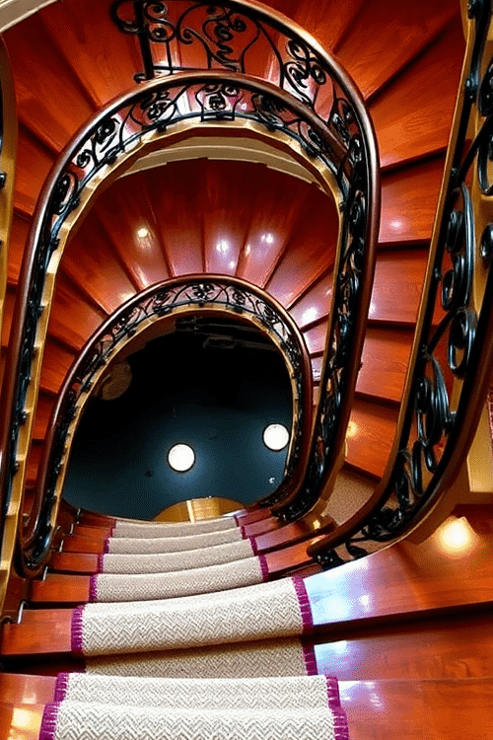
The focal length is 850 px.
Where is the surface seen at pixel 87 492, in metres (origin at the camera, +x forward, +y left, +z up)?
(10.86, 1.99, -1.47)

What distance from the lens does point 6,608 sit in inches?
142

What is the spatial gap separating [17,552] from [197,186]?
4.36 meters

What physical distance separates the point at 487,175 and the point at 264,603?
5.16 ft

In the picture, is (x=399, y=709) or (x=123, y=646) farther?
(x=123, y=646)

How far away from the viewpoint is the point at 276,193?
7003 millimetres

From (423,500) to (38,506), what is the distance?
2.67 meters

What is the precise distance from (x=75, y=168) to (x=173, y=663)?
2.48m

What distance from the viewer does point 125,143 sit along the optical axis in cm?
493

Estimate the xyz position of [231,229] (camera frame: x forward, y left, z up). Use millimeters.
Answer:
(7078, 130, 1200)

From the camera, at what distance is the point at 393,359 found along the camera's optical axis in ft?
15.8

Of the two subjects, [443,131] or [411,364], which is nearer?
[411,364]

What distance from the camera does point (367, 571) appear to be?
2.84 m

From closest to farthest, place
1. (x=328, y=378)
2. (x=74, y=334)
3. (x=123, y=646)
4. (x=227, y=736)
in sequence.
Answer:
(x=227, y=736) < (x=123, y=646) < (x=328, y=378) < (x=74, y=334)

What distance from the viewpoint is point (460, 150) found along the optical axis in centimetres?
215

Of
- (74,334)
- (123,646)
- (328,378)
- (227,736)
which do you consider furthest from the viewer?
(74,334)

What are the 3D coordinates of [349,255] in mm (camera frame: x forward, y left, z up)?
(4174, -510, 577)

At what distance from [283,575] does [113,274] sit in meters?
3.67

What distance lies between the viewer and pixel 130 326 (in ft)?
22.6

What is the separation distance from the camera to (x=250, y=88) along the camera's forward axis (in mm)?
4760

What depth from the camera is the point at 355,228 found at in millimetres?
4013

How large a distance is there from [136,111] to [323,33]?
1.32 metres

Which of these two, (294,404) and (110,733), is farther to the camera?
(294,404)
